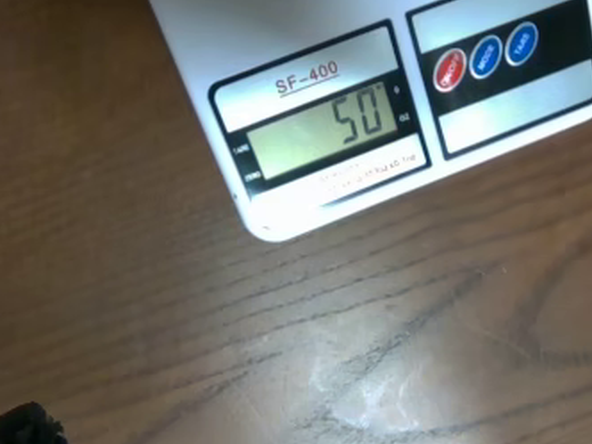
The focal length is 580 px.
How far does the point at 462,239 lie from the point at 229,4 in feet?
0.425

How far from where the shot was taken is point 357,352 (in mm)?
245

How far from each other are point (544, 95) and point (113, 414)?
213 mm

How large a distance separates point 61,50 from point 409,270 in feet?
0.511

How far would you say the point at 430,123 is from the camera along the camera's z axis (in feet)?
0.695

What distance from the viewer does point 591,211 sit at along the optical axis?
243mm

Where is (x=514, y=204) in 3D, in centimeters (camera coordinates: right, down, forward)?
(9.3, -0.8, 23.9)

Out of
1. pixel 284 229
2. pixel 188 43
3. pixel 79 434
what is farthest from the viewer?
pixel 79 434

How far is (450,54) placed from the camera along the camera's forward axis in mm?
205

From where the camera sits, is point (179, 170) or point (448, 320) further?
point (448, 320)

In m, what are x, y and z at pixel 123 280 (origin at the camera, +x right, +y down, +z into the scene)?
(-0.066, 0.023, 0.230)

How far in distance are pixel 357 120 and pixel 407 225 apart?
0.174 ft

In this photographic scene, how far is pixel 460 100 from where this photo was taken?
21.1 centimetres

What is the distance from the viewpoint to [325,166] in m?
0.211

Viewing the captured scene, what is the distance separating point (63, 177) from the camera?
0.221 metres

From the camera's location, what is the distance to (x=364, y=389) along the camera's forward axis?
248mm

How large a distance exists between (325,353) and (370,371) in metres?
0.022

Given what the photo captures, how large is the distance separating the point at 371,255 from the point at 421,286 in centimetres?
2.6

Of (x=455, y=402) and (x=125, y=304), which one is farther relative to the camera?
(x=455, y=402)

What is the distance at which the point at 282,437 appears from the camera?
0.249 m

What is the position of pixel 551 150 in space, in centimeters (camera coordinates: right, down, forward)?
(10.8, -3.0, 23.6)

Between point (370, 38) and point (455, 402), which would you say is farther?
point (455, 402)

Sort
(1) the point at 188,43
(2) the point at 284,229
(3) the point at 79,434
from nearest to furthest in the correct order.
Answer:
(1) the point at 188,43, (2) the point at 284,229, (3) the point at 79,434
